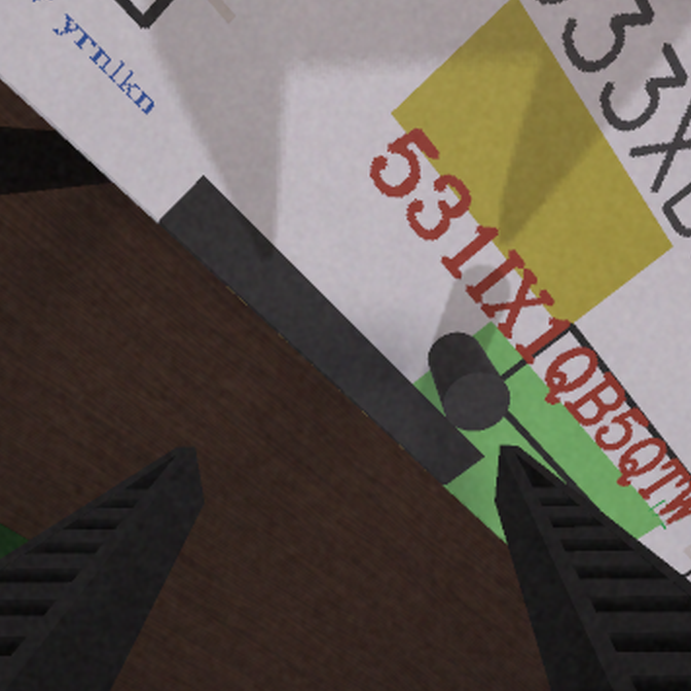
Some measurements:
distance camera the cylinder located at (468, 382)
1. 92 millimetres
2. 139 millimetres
2. 139 millimetres
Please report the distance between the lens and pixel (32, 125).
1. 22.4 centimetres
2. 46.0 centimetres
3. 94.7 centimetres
3. 94.7 centimetres
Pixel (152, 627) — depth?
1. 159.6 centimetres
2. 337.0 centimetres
1. 159.6 centimetres
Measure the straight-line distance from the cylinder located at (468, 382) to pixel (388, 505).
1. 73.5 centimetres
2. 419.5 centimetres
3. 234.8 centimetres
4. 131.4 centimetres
4. 131.4 centimetres
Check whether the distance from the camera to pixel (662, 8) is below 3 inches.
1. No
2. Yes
1. No
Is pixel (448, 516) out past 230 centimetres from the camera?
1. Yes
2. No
2. No
